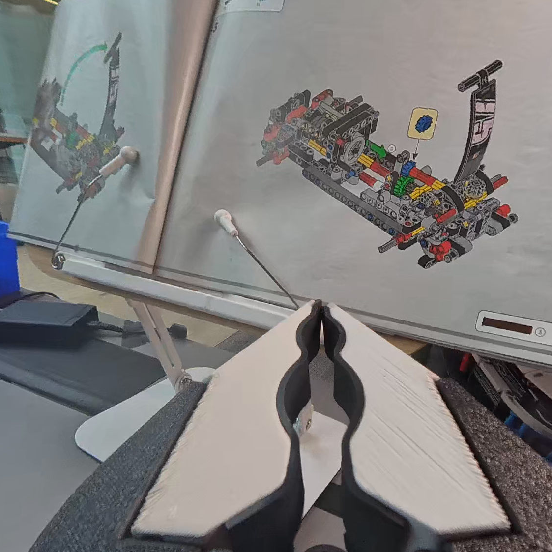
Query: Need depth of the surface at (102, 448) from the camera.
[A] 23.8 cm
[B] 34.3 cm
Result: [B]
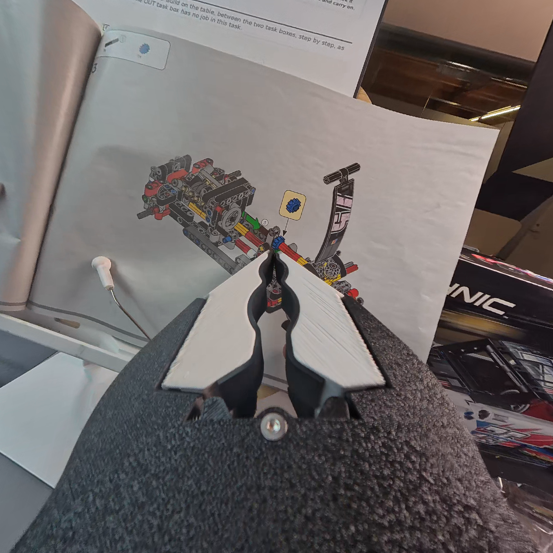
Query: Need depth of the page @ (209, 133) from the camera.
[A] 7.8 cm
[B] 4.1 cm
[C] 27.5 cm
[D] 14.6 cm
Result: [D]
